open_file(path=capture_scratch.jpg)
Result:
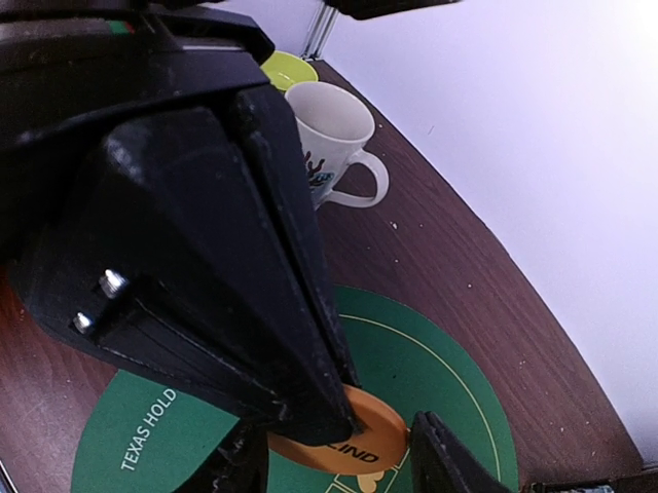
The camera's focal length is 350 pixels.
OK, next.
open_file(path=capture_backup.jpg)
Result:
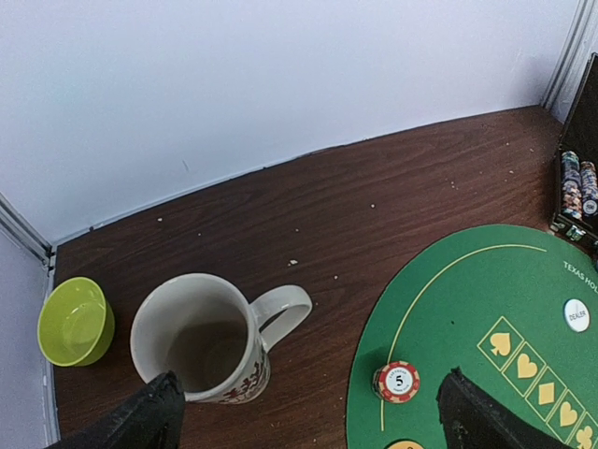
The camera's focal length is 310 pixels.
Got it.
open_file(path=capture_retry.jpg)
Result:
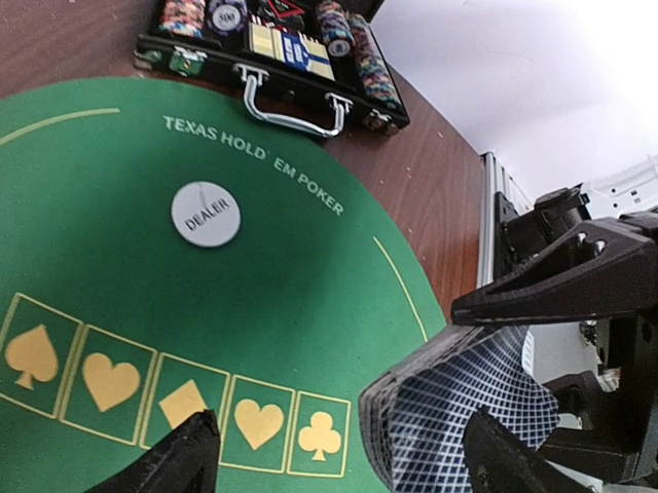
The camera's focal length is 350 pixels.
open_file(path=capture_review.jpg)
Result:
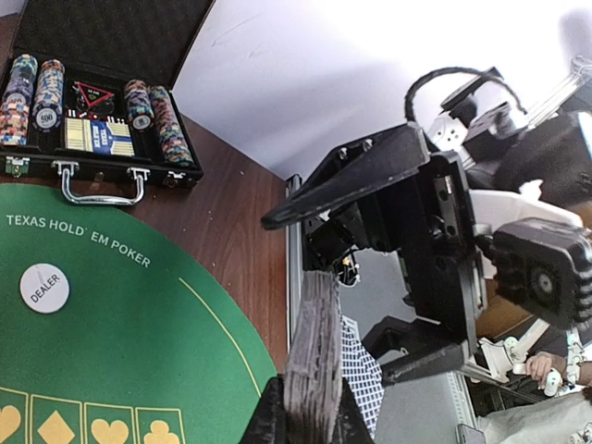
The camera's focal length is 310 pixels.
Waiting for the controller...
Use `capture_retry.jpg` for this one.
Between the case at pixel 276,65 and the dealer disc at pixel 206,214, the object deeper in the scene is the case.
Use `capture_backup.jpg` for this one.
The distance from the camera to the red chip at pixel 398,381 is 26.6 cm.
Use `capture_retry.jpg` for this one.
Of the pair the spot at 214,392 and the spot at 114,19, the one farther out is the spot at 114,19.
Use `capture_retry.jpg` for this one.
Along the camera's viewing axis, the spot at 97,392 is 14.1 cm out.
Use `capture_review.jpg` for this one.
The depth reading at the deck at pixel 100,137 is 31.8 cm.
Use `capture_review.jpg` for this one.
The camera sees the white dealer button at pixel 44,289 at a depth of 20.4 cm.
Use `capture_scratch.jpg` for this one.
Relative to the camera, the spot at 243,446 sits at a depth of 7.8 cm.
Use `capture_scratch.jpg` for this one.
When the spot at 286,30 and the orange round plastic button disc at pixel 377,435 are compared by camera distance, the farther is the spot at 286,30.
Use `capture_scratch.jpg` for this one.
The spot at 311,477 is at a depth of 26.7 cm.
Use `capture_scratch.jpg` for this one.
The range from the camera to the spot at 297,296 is 6.0 cm.
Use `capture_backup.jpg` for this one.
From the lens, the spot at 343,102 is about 45.4 cm away.
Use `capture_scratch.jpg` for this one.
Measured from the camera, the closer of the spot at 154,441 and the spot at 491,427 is the spot at 154,441.
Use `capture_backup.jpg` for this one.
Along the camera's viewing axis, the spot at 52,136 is 30.3 cm out.
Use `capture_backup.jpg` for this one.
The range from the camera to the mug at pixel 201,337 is 29.1 cm.
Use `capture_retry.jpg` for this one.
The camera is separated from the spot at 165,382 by 16.6 cm.
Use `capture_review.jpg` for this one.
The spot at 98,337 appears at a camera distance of 22.2 cm.
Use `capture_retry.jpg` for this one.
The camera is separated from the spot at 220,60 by 24.1 cm.
